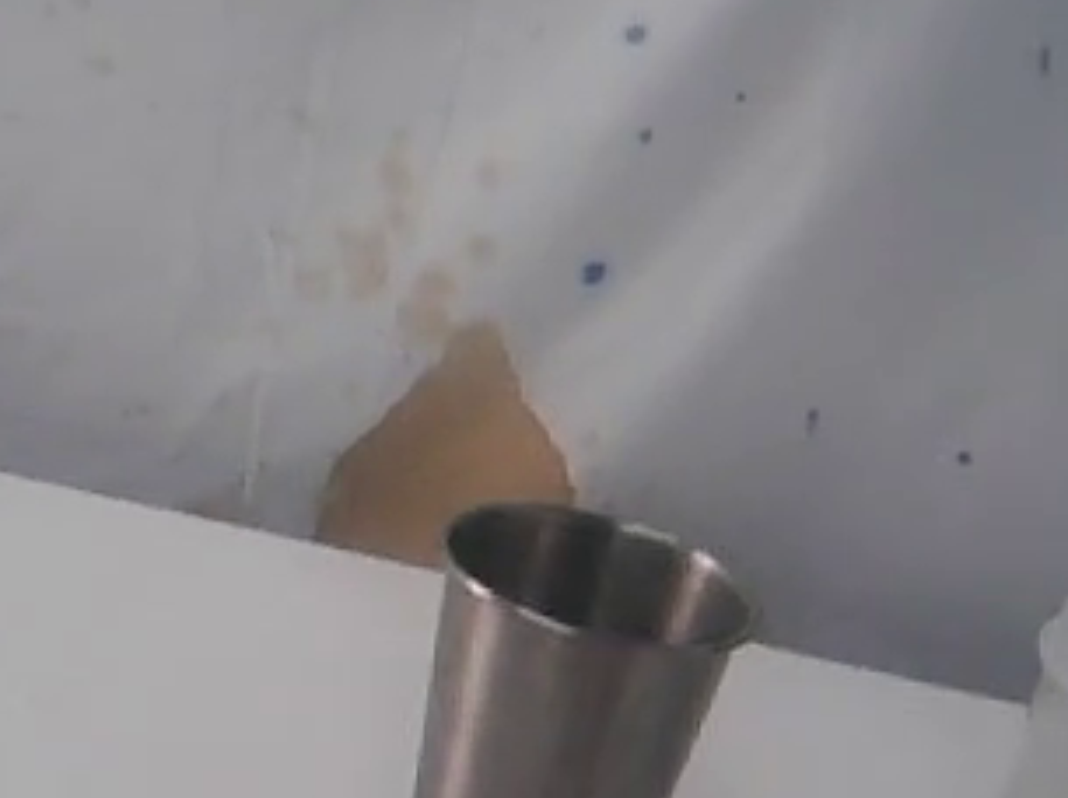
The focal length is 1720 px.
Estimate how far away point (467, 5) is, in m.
0.737
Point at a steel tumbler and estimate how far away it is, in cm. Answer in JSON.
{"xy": [576, 684], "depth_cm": 42.3}
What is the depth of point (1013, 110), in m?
0.735
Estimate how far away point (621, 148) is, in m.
0.752
